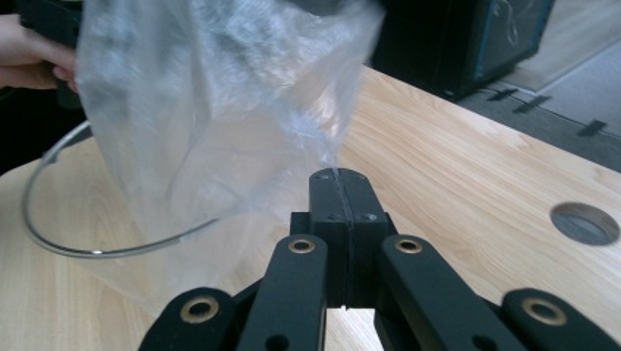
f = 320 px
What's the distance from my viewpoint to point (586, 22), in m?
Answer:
1.934
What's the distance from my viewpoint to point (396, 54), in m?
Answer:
1.470
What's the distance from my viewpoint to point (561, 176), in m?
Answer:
0.325
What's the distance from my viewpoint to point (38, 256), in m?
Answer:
0.352
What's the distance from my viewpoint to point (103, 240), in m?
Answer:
0.355
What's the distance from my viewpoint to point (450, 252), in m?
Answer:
0.281
